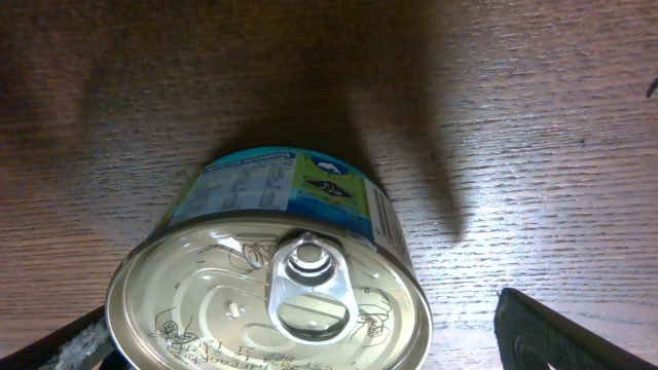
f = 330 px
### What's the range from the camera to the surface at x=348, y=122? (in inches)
3.5 in

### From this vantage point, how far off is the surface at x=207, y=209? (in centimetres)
6.8 cm

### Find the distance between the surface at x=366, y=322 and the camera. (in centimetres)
7.8 cm

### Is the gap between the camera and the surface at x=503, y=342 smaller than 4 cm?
Nope

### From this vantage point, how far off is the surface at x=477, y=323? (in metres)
0.128 m

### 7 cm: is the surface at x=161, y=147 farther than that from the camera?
Yep

